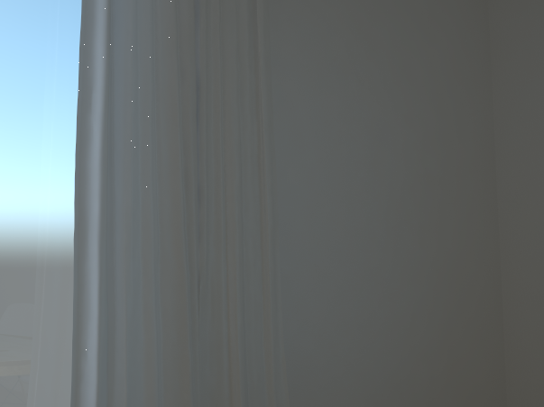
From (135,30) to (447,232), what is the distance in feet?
5.57

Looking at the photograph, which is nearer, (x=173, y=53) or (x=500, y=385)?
(x=173, y=53)

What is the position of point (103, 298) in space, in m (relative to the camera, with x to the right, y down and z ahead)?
(-0.48, 0.27, 2.25)

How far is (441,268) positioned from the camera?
340 centimetres

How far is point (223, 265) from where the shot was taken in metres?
2.55

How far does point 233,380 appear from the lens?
2.52 m

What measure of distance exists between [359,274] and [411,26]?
1099 millimetres

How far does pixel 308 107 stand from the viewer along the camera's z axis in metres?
2.97

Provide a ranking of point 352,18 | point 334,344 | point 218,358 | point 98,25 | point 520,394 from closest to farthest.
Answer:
1. point 98,25
2. point 218,358
3. point 334,344
4. point 352,18
5. point 520,394

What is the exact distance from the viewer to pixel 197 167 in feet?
8.17

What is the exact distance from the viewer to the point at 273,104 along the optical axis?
2.85m

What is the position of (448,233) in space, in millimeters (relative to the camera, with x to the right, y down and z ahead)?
(745, 126, 3453)

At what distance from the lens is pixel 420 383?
3262 mm

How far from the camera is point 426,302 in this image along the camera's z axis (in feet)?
10.9

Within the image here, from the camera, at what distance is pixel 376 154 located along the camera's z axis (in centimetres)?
319

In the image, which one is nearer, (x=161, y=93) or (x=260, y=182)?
(x=161, y=93)

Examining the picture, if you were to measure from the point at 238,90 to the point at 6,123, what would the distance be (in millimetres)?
775

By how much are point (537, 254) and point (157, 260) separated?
1891 millimetres

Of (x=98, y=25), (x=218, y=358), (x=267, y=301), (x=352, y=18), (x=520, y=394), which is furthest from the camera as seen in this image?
(x=520, y=394)

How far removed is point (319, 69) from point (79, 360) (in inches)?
56.2

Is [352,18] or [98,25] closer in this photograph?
[98,25]

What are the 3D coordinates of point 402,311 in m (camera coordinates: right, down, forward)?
(0.51, 0.42, 3.22)

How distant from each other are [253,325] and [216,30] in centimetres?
98
